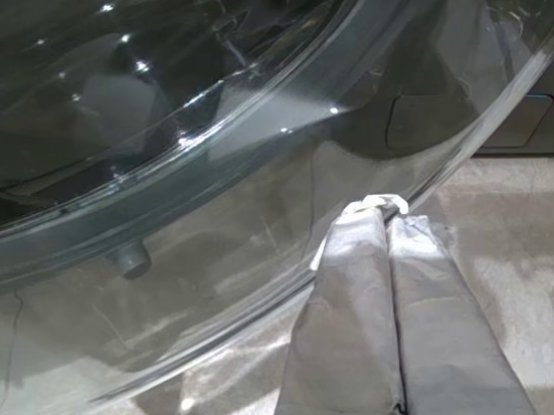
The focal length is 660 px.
camera to the point at [545, 215] distance pls
(1) 53.0 inches (2) 30.0 inches (3) 93.6 inches
Answer:
2
Could you work out the distance between the point at [545, 215] and the point at [188, 414]?
(1) 8.8 inches (2) 18.8 inches
Answer:
2
How far does the point at [215, 403] lie from the point of view of this shot?
(1) 16.1 inches (2) 27.9 inches
Answer:
2
Please tell me the depth of the point at [188, 414] as seen from the camera.
(1) 27.8 inches (2) 46.8 inches
Answer:
1
How much distance lies between the point at [183, 390] and the point at [215, 403], point to point?
(1) 0.3 inches (2) 1.5 inches (3) 0.9 inches (4) 0.5 inches
Answer:
2
